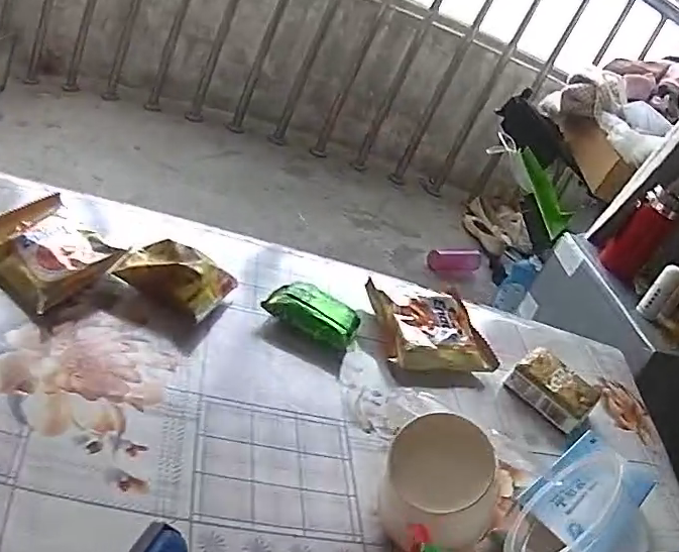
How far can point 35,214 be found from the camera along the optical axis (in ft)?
1.47

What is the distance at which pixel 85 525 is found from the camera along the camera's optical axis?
0.912ft

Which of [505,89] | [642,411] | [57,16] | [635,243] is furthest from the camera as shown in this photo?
[505,89]

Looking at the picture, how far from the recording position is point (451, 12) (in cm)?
188.8

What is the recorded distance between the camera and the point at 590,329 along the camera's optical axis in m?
1.03

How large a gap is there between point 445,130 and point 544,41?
47.0 cm

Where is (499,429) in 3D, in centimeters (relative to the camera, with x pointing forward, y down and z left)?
(46.0, 11.8, -12.4)

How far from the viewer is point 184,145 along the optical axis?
1781 millimetres

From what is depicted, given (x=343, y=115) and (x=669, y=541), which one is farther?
(x=343, y=115)

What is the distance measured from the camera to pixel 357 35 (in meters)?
1.93

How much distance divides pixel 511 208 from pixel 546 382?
177.9 centimetres

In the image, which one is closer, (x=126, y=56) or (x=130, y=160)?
(x=130, y=160)

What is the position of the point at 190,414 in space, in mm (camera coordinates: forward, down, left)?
(366, 82, 93)

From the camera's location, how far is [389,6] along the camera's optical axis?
186.9 cm

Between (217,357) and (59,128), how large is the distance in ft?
4.85

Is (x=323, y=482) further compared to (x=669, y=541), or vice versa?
(x=669, y=541)

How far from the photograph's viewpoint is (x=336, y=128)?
82.44 inches

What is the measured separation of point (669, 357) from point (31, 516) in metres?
0.93

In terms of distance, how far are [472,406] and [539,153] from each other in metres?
1.28

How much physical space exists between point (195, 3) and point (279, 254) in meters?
1.58

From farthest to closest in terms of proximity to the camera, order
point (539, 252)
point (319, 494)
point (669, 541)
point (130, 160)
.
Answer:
1. point (130, 160)
2. point (539, 252)
3. point (669, 541)
4. point (319, 494)

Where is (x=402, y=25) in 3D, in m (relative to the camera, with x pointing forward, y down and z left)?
(1.909, -0.821, -0.179)

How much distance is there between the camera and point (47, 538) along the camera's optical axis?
263mm
